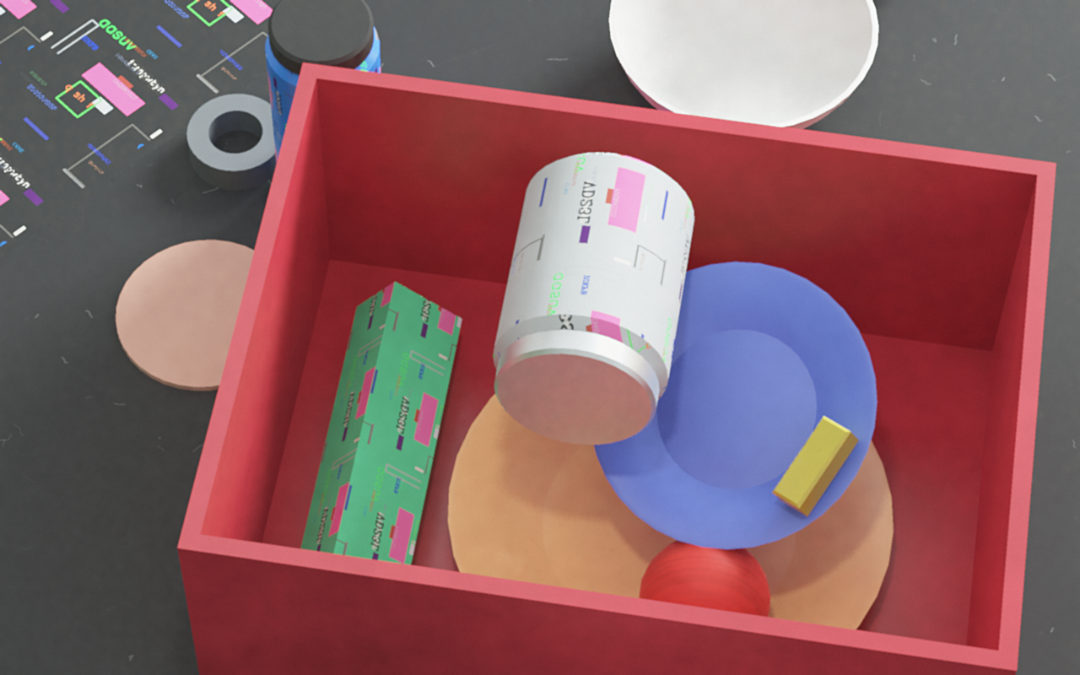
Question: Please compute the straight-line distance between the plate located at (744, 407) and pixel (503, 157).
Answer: 0.19m or so.

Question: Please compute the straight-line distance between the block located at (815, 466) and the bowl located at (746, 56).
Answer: 0.37m or so.

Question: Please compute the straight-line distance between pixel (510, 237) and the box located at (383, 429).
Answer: 0.15m or so.

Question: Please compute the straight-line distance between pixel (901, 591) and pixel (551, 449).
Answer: 0.21m or so.

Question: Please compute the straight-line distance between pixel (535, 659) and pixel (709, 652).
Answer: 0.09m or so.

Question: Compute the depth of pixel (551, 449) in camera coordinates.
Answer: 1.65m.

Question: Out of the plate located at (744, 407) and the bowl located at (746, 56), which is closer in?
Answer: The plate is closer to the camera.

